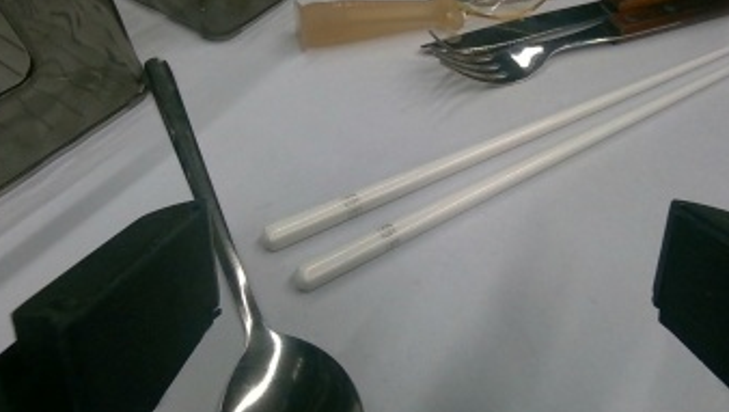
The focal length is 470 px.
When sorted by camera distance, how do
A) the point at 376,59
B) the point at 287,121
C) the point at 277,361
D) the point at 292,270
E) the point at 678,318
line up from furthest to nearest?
the point at 376,59 → the point at 287,121 → the point at 292,270 → the point at 277,361 → the point at 678,318

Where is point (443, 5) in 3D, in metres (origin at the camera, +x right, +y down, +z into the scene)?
(0.038, -0.097, 0.220)

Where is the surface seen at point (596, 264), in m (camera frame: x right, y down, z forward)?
(0.079, 0.020, 0.154)

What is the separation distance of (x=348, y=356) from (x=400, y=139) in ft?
0.285

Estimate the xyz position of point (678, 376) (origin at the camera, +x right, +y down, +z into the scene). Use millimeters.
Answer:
(93, 50, 134)

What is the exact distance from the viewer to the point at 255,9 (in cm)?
21.9

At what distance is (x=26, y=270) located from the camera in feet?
0.498

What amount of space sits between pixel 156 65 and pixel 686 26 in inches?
10.42

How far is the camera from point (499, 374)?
13.5 cm

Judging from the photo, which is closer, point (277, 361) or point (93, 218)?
point (277, 361)

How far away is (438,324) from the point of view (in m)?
0.143

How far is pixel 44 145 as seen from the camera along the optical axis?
0.170m

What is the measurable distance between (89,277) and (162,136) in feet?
0.429

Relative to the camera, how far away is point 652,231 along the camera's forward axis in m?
0.161

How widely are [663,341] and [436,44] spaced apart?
149 millimetres

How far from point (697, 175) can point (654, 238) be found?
41 mm

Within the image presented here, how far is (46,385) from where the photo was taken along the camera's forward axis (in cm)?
5.8

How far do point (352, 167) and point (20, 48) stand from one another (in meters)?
0.111

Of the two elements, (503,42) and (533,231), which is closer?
(533,231)

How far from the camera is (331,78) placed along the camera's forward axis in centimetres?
20.4

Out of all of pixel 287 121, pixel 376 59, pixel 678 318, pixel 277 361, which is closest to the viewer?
pixel 678 318

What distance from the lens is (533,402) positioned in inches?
5.12

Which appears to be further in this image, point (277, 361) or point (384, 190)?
point (384, 190)
